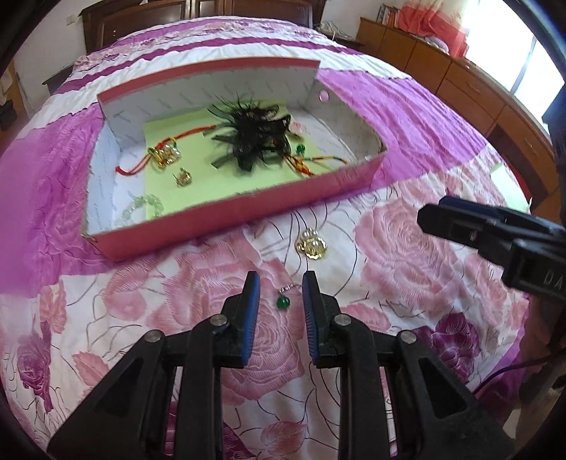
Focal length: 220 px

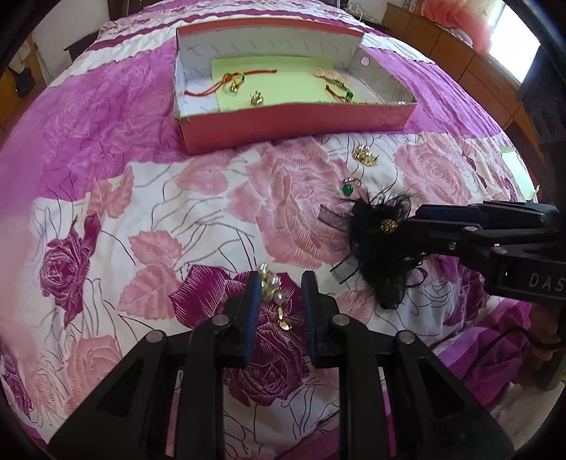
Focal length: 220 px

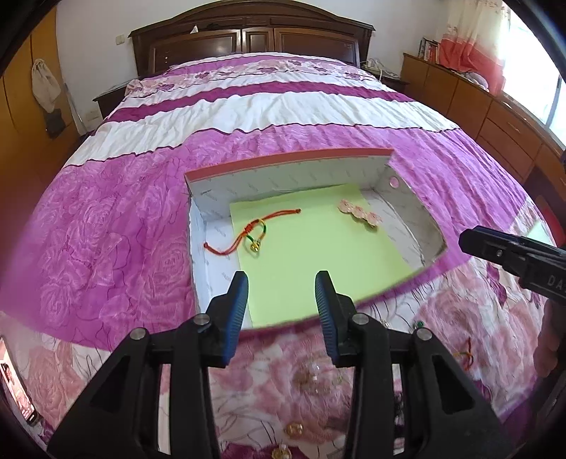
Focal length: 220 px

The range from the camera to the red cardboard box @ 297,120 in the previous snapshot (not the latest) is 17.7 centimetres.
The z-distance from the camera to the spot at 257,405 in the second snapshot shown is 9.6 centimetres.
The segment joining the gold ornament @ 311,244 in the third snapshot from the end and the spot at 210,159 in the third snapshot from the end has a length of 13.3 centimetres.
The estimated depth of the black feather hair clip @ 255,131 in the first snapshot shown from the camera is 19.2 centimetres.
